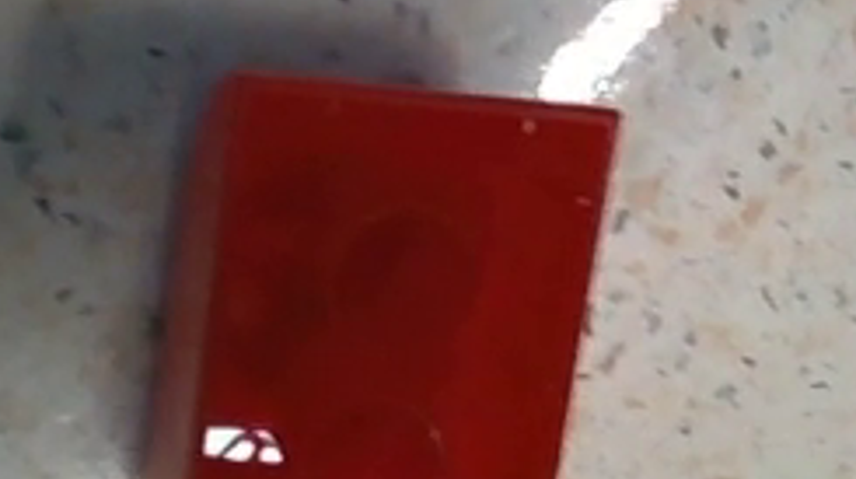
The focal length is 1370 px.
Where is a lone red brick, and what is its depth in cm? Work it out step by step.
Position in the image: (379, 372)
Edge pixels: (160, 351), (569, 405)
Size in the image = sqrt((569 - 160)^2 + (405 - 351)^2) = 413 px
True size ≈ 3.6 cm
Depth = focal length * true size / size in the image = 1370 * 3.6 / 413 = 11.9 cm
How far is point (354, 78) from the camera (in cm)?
12.8
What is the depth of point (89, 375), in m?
0.127
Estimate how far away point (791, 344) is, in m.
0.145
